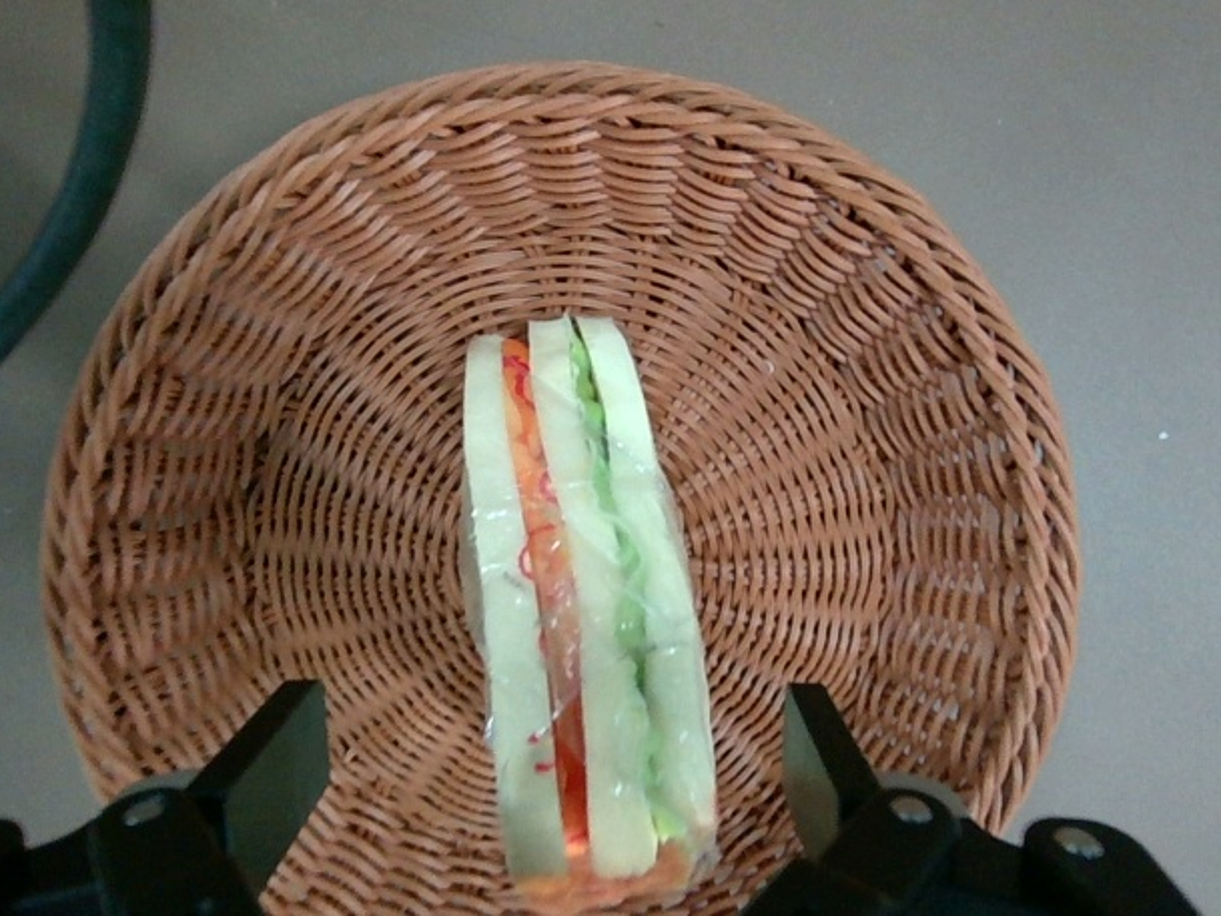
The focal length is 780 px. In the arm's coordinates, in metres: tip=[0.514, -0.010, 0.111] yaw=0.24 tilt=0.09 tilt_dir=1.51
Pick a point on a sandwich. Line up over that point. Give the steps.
Sandwich: at (584, 616)
Spot straight below the gripper: (563, 675)
Offset right in the image ≈ 0.005 m
Offset up in the image ≈ 0.012 m
Image right, in the arm's axes = (cos(yaw), sin(yaw)) = (cos(0.24), sin(0.24)) = (0.971, 0.238)
Image up, in the arm's axes = (-sin(yaw), cos(yaw)) = (-0.238, 0.971)
Move = offset right × image right + offset up × image up = 0.005 × (0.971, 0.238) + 0.012 × (-0.238, 0.971) = (0.002, 0.013) m
New position = tip + move = (0.514, -0.010) + (0.002, 0.013) = (0.516, 0.003) m
Distance to move = √(0.002² + 0.013²) = 0.013 m
Lined up to begin with (within 0.02 m)? 0.013 < 0.02, so yes
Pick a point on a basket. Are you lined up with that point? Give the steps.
Basket: at (895, 415)
Spot straight below the gripper: (563, 675)
Offset right in the image ≈ 0.104 m
Offset up in the image ≈ 0.054 m
Image right, in the arm's axes = (cos(yaw), sin(yaw)) = (cos(0.24), sin(0.24)) = (0.971, 0.238)
Image up, in the arm's axes = (-sin(yaw), cos(yaw)) = (-0.238, 0.971)
Move = offset right × image right + offset up × image up = 0.104 × (0.971, 0.238) + 0.054 × (-0.238, 0.971) = (0.088, 0.077) m
New position = tip + move = (0.514, -0.010) + (0.088, 0.077) = (0.602, 0.067) m
Distance to move = √(0.088² + 0.077²) = 0.117 m
Lined up (within 0.02 m)? 0.117 ≥ 0.02, so no
